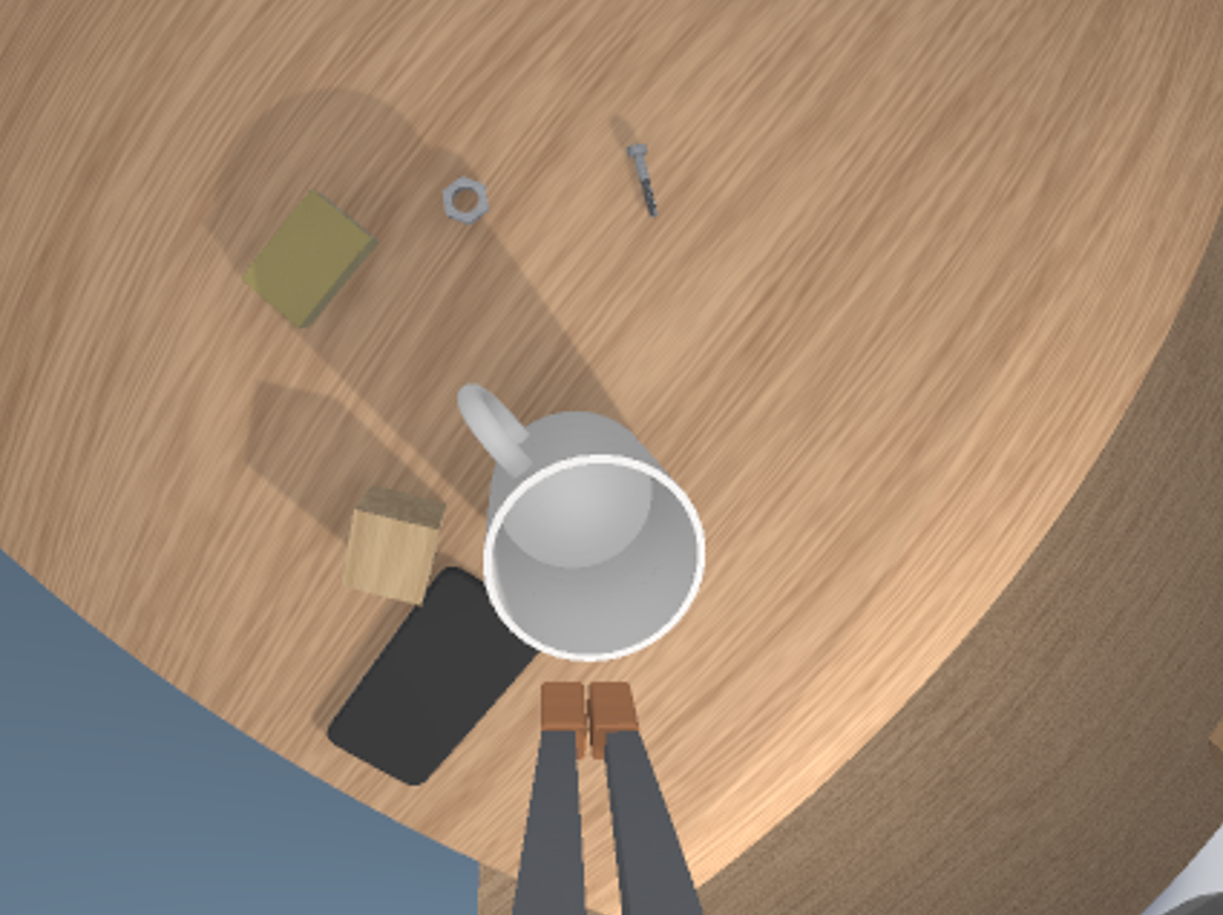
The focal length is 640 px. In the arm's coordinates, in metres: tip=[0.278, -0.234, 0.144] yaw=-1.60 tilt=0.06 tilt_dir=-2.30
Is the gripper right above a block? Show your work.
Block: pixel (392, 545)
Spot straight below the gripper: (543, 467)
Gap right in the picture: about -0.068 m
Gap up in the picture: about -0.027 m
Picture right, in the arm's axes = (cos(yaw), sin(yaw)) = (cos(-1.60), sin(-1.60)) = (-0.029, -1.000)
Picture up, in the arm's axes = (-sin(yaw), cos(yaw)) = (1.000, -0.029)
Move = gap right * picture right + gap up * picture up = -0.068 * (-0.029, -1.000) + (-0.027) * (1.000, -0.029) = (-0.025, 0.069) m
New position = tip + move = (0.278, -0.234) + (-0.025, 0.069) = (0.253, -0.165) m
Distance to move = sqrt((-0.025)^2 + 0.069^2) = 0.073 m
Lined up (within 0.02 m)? 0.073 >= 0.02, so no
